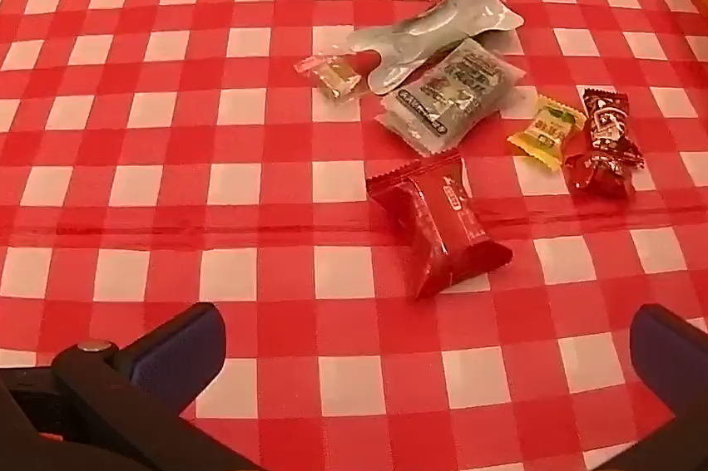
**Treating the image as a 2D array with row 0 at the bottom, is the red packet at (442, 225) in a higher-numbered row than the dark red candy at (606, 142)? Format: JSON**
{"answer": "no"}

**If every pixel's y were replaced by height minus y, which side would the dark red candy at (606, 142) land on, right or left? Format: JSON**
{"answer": "right"}

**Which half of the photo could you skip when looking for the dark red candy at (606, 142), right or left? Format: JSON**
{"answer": "left"}

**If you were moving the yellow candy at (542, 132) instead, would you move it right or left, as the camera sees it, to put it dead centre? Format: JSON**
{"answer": "left"}

